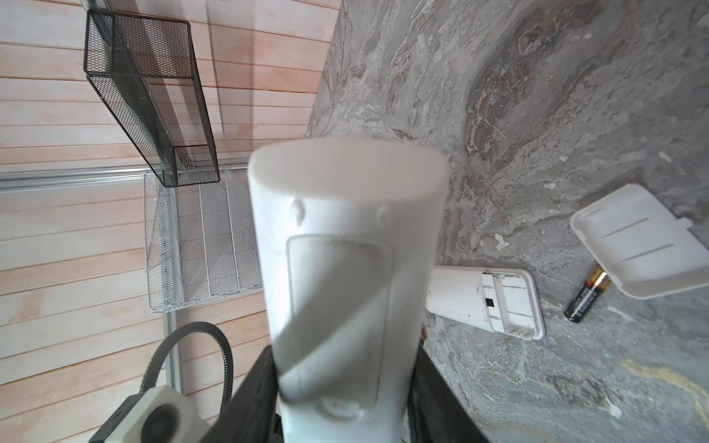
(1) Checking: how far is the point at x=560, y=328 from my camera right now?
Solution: 18.9 centimeters.
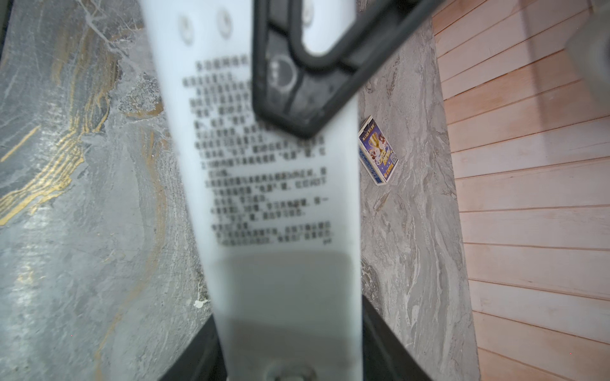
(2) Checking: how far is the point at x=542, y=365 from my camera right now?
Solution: 40.4 centimeters.
